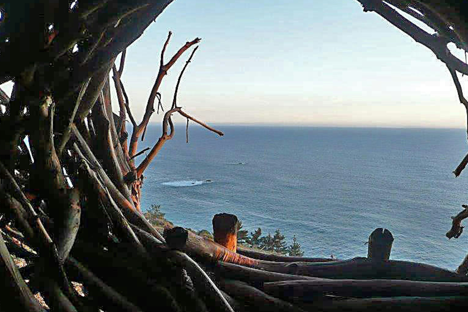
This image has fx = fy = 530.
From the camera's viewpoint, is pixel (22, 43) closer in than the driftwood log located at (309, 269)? yes
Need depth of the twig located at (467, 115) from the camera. Approximately 2.89 m.
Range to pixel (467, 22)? Maybe 2.00 m.
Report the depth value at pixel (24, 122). It's 1.92 m away.
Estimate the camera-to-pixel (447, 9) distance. About 2.01 m from the camera.
